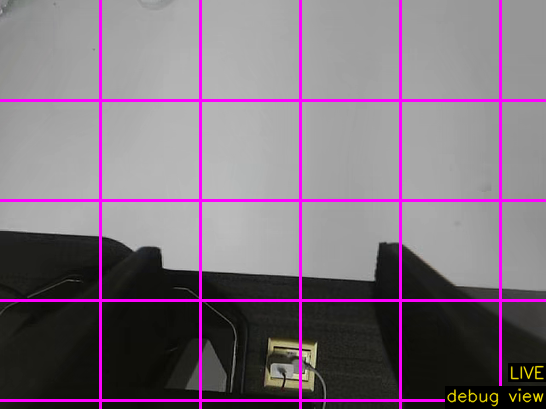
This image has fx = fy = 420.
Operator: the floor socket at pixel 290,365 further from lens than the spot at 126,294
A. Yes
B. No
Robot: A.
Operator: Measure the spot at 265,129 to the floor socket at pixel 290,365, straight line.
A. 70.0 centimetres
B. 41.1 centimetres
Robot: A.
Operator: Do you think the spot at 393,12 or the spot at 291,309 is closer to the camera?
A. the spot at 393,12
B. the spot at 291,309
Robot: A.
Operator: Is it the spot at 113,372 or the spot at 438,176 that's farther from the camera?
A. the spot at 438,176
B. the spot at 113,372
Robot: A.
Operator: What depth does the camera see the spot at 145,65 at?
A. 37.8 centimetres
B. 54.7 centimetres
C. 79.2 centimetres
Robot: A.
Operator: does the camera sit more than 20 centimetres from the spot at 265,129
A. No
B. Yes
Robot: B.
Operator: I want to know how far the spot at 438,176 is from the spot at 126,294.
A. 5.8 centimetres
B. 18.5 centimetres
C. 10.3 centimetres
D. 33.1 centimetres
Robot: D.
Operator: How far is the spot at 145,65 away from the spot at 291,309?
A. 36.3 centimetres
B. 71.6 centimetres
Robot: B.
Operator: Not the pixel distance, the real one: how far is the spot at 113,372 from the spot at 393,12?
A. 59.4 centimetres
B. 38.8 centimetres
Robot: B.
